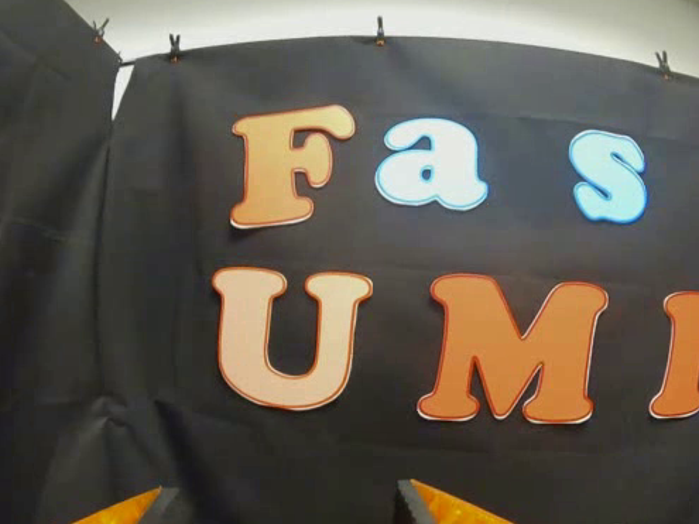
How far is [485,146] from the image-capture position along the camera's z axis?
85.1cm

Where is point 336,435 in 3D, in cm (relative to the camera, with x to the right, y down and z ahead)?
(-1.6, 36.3, 77.7)

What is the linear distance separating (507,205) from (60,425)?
3.233 feet

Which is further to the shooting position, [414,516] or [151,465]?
[151,465]

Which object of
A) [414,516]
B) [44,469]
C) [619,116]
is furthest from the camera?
[619,116]

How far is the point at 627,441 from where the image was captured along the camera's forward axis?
0.68 m

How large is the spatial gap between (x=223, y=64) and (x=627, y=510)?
143.8 centimetres

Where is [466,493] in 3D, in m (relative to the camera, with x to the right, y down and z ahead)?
(0.231, 0.472, 0.709)

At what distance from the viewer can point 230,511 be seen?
30.92 inches

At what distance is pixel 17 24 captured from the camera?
59.7 cm

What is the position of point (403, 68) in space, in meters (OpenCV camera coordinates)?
(0.132, -0.491, 0.925)

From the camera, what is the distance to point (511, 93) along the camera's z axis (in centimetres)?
87.0

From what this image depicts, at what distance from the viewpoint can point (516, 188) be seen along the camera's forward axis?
0.82m

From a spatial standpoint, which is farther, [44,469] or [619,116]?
[619,116]

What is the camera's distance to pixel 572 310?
0.75 m

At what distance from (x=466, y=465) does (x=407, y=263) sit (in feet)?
1.43

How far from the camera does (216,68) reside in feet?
3.24

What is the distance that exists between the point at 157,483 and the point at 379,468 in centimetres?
50.5

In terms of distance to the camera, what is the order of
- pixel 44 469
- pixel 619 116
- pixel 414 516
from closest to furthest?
pixel 414 516
pixel 44 469
pixel 619 116

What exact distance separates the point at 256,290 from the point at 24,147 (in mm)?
560

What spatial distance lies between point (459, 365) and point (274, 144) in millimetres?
622

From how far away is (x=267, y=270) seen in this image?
0.86 meters
